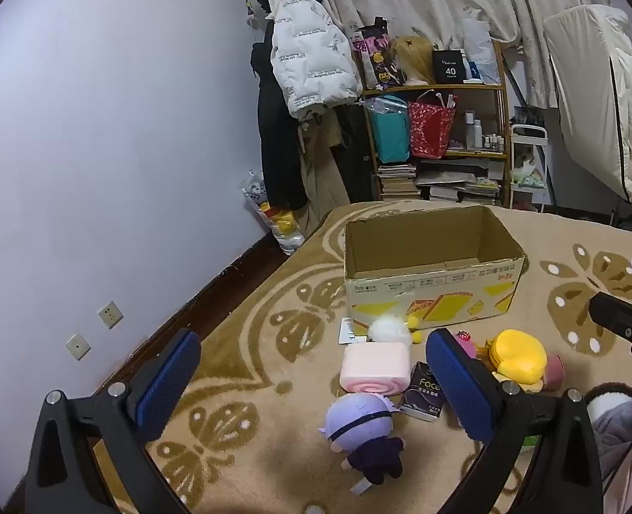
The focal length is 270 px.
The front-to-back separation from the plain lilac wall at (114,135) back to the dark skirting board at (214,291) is 20 inches.
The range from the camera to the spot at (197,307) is 46 inches.
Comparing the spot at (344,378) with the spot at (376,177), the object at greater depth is the spot at (376,177).
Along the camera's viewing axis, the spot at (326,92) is 33 inches out.
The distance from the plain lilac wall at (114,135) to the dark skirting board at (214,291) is 34 inches.
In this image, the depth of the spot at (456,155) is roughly 43 inches.
